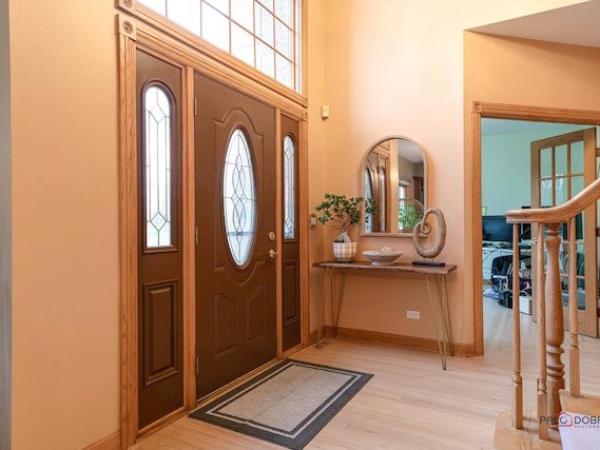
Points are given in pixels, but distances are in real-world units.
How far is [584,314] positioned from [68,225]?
4.61 m

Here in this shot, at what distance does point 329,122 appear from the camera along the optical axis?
409 centimetres

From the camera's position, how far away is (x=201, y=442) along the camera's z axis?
6.94 ft

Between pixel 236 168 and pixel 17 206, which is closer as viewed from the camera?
pixel 17 206

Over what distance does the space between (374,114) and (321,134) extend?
1.87ft

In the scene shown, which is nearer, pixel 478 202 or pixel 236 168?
pixel 236 168

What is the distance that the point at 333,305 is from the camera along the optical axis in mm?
4036

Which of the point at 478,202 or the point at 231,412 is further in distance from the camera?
the point at 478,202

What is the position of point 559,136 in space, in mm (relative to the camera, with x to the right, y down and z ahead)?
(2824, -965, 4282)

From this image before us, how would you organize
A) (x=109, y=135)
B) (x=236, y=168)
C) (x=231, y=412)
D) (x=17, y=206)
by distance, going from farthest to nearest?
(x=236, y=168) → (x=231, y=412) → (x=109, y=135) → (x=17, y=206)

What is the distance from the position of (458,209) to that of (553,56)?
5.52 ft

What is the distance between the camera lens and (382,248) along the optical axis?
12.5ft

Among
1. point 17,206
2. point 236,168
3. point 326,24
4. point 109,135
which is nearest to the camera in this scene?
point 17,206

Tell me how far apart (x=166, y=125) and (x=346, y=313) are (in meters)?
2.55

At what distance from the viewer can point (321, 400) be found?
2.57 metres

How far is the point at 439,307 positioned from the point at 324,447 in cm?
192

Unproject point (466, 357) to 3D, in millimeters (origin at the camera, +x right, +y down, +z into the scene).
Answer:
(1429, 1139, 3381)

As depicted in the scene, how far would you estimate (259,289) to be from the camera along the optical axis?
315 centimetres

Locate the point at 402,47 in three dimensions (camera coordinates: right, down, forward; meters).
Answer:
(0.97, -1.67, 3.73)

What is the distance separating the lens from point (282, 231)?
341 centimetres

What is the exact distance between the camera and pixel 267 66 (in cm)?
335

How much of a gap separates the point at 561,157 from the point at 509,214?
3.25 m

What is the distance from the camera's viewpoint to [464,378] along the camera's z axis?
294 cm
